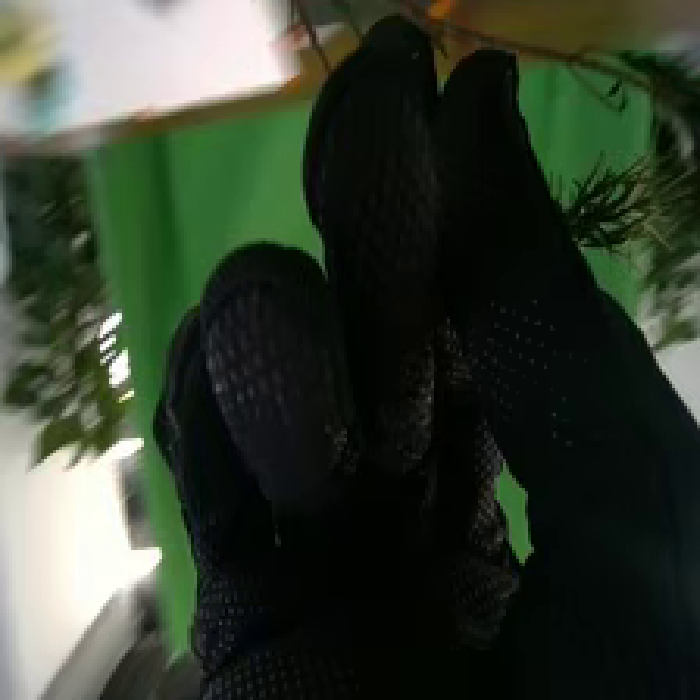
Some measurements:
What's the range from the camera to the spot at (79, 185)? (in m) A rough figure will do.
Close to 2.49m.

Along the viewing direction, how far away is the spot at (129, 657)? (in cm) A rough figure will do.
Estimated at 325cm.

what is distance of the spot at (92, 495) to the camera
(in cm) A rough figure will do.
Somewhere near 303cm.

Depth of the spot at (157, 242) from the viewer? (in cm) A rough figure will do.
The depth is 126cm.

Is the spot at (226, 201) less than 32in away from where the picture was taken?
no

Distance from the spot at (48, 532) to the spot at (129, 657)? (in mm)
The distance is about 1097mm.

